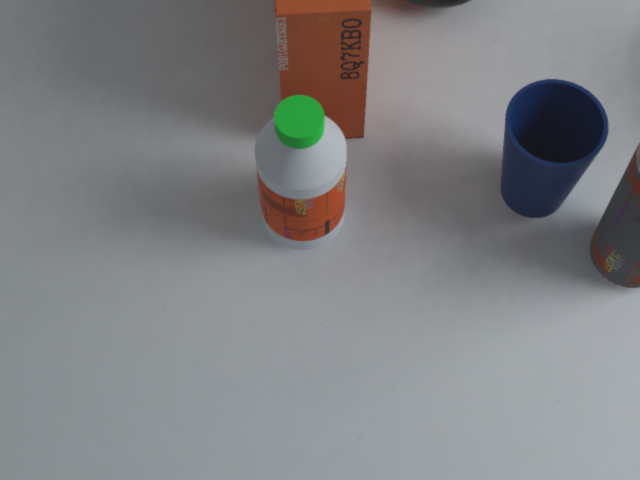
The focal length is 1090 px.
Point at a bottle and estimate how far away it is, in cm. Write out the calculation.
Location: (301, 174)
Edge pixels: (257, 173), (345, 173)
Apparent size = 345 - 257 = 88 px
True size: about 5.5 cm
Depth = focal length * true size / apparent size = 1090 * 5.5 / 88 = 68.1 cm
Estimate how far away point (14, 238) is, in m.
0.760
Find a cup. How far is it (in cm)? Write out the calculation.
Location: (550, 136)
Edge pixels: (505, 118), (583, 173)
Apparent size = sqrt((583 - 505)^2 + (173 - 118)^2) = 95 px
True size: about 6.1 cm
Depth = focal length * true size / apparent size = 1090 * 6.1 / 95 = 70.0 cm
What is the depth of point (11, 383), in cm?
71.5
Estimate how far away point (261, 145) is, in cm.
68.0
